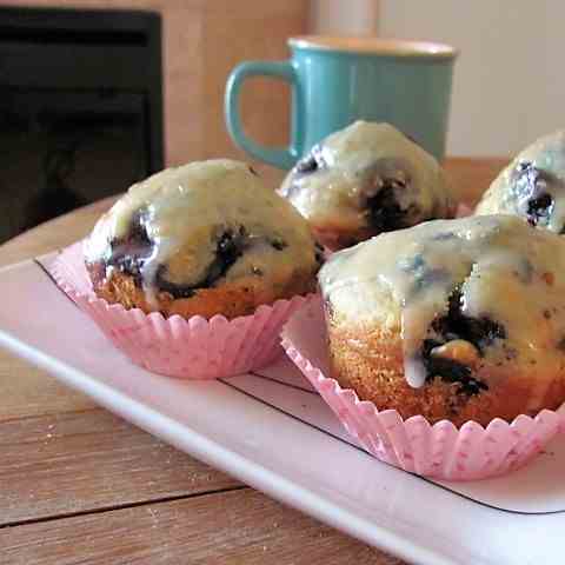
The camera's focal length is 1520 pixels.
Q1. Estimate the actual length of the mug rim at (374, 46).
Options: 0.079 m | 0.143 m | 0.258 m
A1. 0.079 m

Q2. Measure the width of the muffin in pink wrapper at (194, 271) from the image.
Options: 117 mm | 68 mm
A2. 68 mm

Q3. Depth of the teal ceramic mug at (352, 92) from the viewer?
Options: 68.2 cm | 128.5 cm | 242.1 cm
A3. 68.2 cm

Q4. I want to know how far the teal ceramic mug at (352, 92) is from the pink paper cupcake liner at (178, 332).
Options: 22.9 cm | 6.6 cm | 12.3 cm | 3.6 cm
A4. 22.9 cm

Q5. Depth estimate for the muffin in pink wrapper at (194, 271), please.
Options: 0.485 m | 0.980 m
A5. 0.485 m

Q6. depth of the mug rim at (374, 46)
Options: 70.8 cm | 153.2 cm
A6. 70.8 cm

